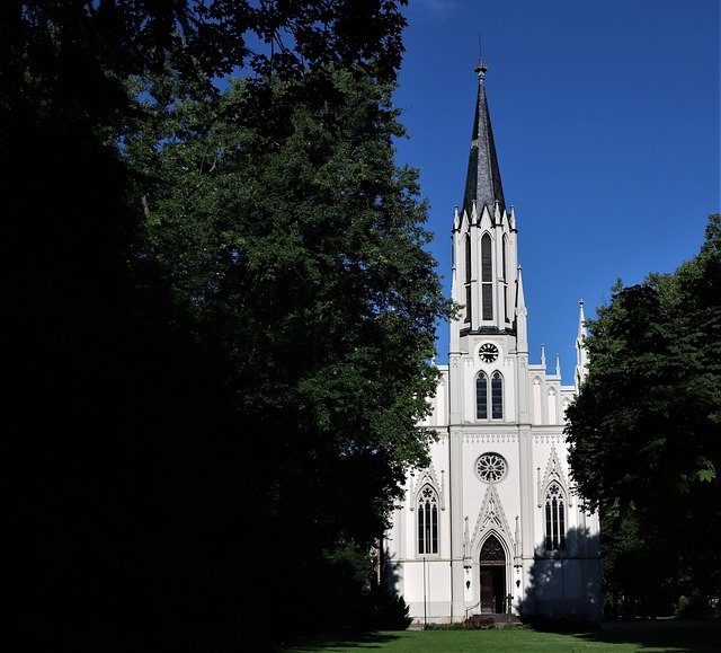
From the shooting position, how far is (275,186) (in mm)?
25688

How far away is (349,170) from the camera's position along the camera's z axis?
2617 cm

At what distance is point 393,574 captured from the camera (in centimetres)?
5912

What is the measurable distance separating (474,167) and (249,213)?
4245 centimetres

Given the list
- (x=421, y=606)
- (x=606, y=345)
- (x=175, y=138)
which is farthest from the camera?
(x=421, y=606)

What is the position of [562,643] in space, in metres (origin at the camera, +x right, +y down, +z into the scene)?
(6.23, 9.75, 33.34)

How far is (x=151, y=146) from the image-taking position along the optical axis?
26.7 m

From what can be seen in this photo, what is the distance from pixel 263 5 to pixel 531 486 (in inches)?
2022

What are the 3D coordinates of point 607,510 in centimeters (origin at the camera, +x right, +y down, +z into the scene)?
(760, 565, 3328)

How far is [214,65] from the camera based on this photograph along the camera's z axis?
11156 millimetres

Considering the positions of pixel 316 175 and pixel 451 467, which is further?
pixel 451 467

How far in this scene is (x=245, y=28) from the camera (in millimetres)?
11016

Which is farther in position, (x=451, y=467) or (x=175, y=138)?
(x=451, y=467)

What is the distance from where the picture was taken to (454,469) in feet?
196

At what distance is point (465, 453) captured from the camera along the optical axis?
6012cm

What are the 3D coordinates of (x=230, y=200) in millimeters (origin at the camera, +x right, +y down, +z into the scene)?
(-3086, -2992, 25672)

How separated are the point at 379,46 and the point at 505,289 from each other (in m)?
53.2

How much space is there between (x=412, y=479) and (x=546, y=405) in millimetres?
8676

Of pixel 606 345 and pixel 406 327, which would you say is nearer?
pixel 406 327

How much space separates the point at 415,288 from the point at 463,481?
111ft

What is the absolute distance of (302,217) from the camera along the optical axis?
25.3m

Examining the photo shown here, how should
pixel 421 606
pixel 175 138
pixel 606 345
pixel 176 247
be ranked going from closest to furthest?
pixel 176 247 < pixel 175 138 < pixel 606 345 < pixel 421 606

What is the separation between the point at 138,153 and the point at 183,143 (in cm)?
227
